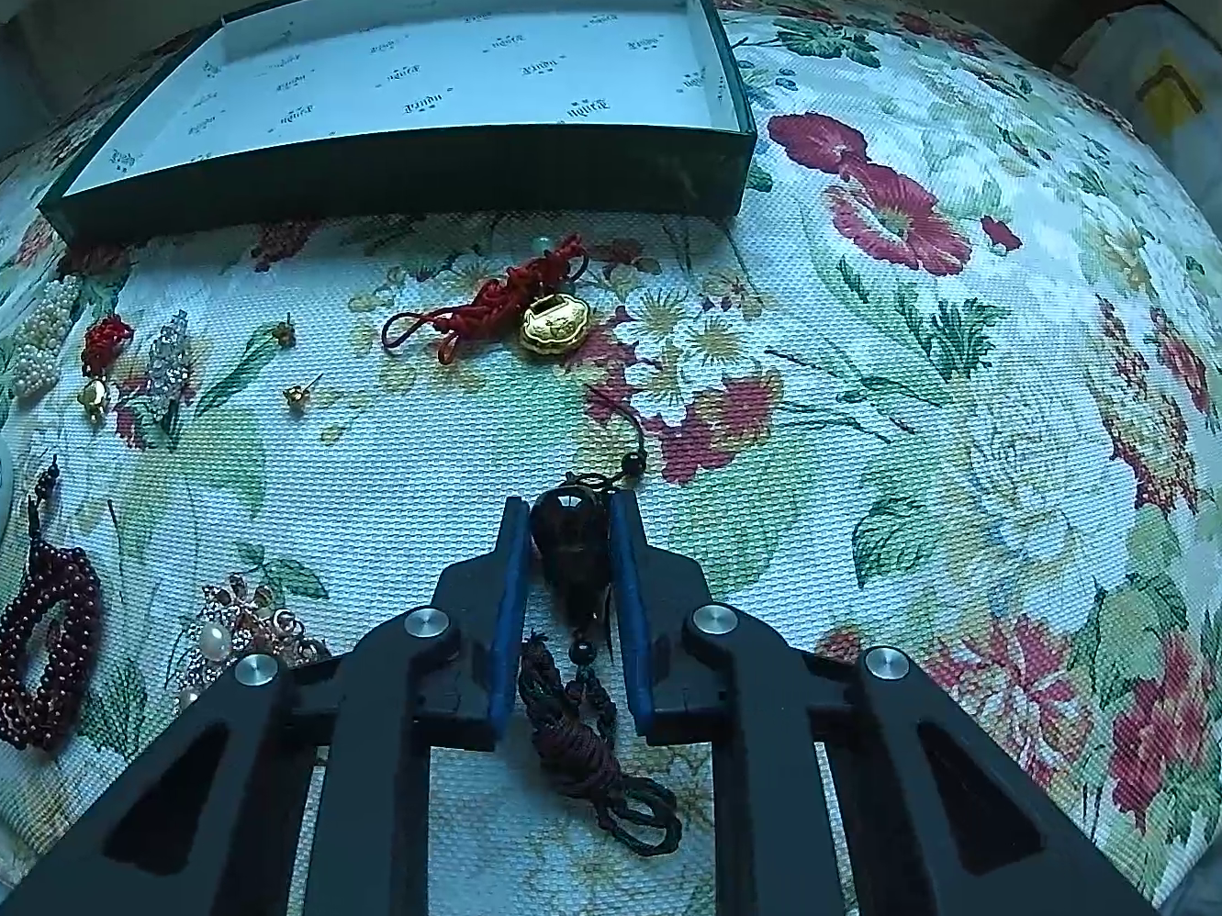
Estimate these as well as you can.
Pushing it toward the image centre, which direction does the rhinestone-and-pearl brooch go: right or left?
right
Which of the rhinestone-and-pearl brooch or the gold lock pendant would come nearer the other if slid leftward in the camera's view?
the gold lock pendant
